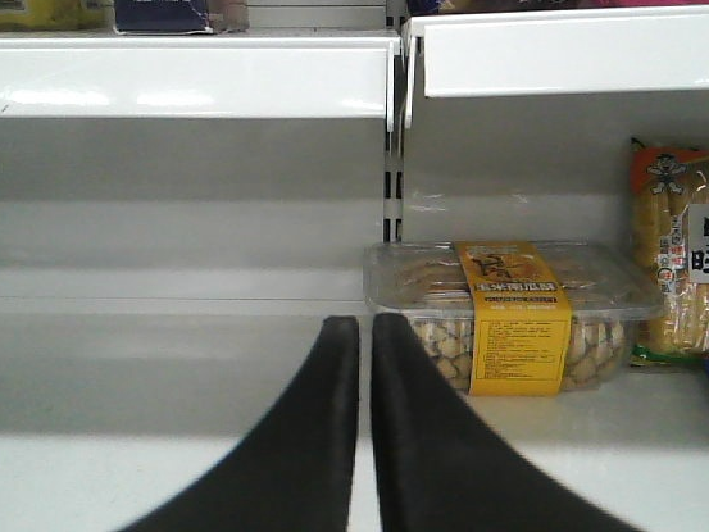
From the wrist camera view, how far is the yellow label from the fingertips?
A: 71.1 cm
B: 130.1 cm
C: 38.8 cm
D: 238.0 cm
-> C
